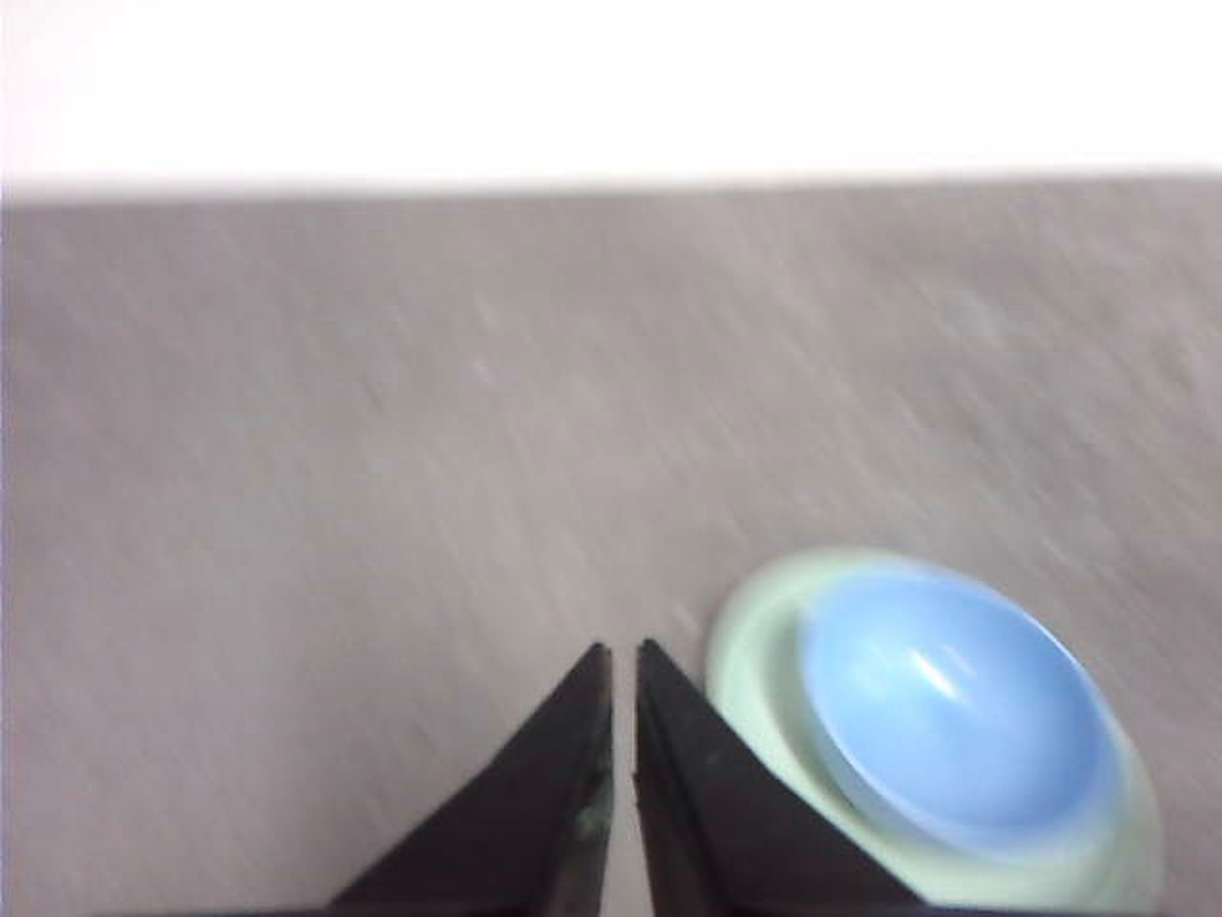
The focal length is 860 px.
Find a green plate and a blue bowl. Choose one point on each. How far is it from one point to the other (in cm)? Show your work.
Green plate: pixel (1104, 868), depth ~ 39.9 cm
Blue bowl: pixel (961, 725), depth ~ 43.7 cm
Offset in the image plane ~ 7.5 cm
Depth offset = 43.7 - 39.9 = 3.8 cm
Straight-line distance = sqrt(offset in the image plane**2 + depth offset**2) = sqrt(7.5**2 + 3.8**2) = 8.4 cm
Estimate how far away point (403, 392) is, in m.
0.58
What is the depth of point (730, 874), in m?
0.07
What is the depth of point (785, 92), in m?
0.81
